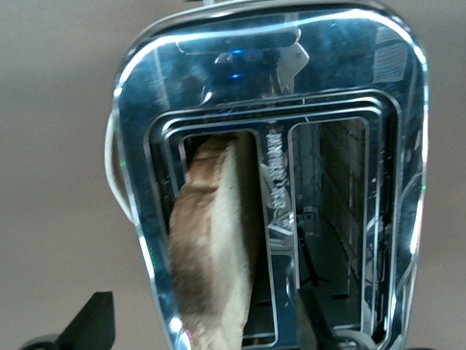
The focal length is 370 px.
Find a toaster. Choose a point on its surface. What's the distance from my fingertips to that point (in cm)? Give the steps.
Where the fingertips would meet: at (206, 303), depth ~ 16.4 cm
Toaster: at (315, 74), depth ~ 16.3 cm
Ahead = object depth - fingertip depth = 16.3 - 16.4 = -0.1 cm
Right of the fingertips ~ 4.8 cm
Down from the fingertips ~ -10.1 cm
Distance = sqrt(ahead**2 + right**2 + down**2) = sqrt((-0.1)**2 + 4.8**2 + (-10.1)**2) = 11.2 cm
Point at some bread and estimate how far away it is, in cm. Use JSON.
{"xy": [217, 231], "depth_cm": 16.4}
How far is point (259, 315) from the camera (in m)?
0.223
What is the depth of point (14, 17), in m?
0.325
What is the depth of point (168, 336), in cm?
22.3
